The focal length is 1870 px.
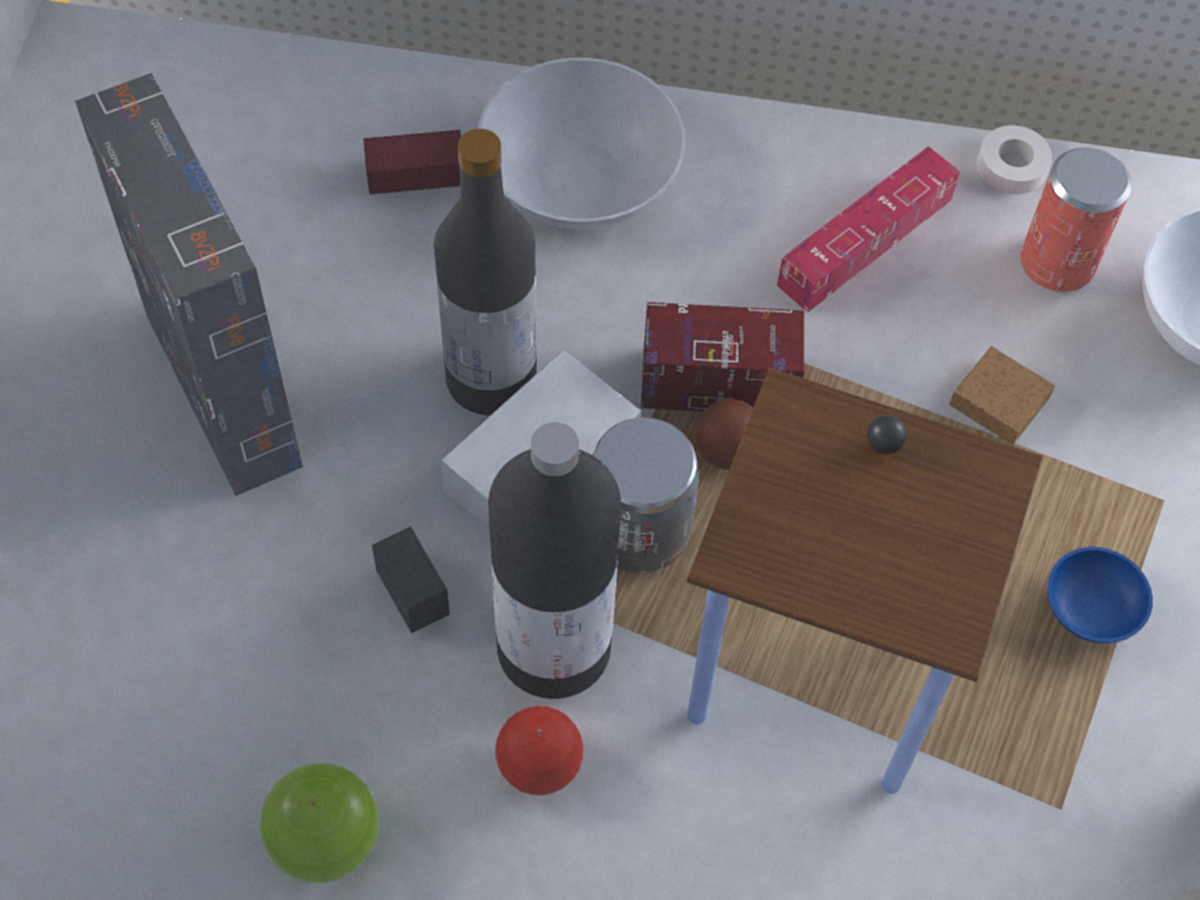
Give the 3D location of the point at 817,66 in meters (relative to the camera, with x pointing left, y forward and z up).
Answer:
(-0.207, 1.778, 0.365)

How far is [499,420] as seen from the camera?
4.832 feet

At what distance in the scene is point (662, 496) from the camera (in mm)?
1374

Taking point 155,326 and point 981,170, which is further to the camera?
point 981,170

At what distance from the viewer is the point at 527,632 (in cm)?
131.5

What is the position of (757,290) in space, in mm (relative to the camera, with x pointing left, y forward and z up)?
(-135, 1602, 137)

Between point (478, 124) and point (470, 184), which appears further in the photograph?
point (478, 124)

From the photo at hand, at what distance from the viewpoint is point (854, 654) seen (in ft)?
4.71

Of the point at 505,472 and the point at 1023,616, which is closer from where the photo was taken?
the point at 505,472

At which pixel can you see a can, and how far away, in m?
(1075, 219), 1.519 m

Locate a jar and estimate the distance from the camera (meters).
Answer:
(651, 490), 1.376 meters

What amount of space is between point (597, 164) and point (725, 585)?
0.59 m

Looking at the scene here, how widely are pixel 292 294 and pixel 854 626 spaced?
0.64 m

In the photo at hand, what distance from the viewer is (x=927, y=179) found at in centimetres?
161.2

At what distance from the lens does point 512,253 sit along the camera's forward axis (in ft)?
4.48

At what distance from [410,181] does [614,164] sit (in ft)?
0.60

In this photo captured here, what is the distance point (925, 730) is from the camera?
4.170 feet

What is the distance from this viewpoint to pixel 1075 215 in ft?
4.97

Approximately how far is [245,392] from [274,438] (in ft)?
0.26
